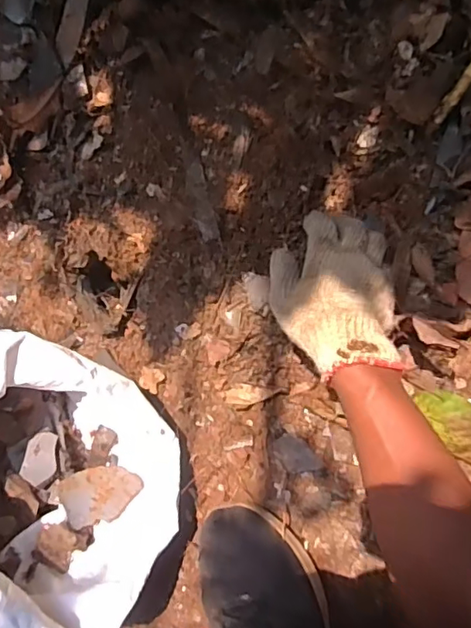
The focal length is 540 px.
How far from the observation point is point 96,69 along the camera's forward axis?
614mm

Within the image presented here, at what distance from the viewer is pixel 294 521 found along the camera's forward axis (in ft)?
1.822

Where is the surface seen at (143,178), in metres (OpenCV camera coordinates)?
(-0.103, -0.150, 0.593)

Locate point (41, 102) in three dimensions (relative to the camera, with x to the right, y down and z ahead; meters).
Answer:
(-0.227, -0.247, 0.610)

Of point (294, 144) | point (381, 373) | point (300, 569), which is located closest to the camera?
point (381, 373)

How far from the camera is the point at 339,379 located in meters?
0.457

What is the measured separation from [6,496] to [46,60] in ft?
1.617

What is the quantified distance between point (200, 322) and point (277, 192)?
0.162m

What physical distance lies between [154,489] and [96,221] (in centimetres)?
29.7

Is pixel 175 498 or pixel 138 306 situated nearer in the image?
pixel 175 498

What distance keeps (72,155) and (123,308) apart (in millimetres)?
193

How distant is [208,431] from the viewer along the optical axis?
23.31 inches

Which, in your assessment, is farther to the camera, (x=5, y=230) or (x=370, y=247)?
(x=5, y=230)

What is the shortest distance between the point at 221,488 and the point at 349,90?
43.4cm

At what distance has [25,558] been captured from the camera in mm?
532

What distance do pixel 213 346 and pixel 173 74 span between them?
30.8 cm

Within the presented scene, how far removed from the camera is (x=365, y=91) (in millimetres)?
562

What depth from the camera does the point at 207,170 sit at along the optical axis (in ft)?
1.947

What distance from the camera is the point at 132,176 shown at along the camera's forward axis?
1.946ft

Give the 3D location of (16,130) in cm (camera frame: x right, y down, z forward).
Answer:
(-26.3, -22.0, 62.4)

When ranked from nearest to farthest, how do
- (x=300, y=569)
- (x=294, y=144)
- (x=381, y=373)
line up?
(x=381, y=373) < (x=300, y=569) < (x=294, y=144)

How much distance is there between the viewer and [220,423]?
1.931 feet

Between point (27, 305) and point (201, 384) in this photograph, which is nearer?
point (201, 384)
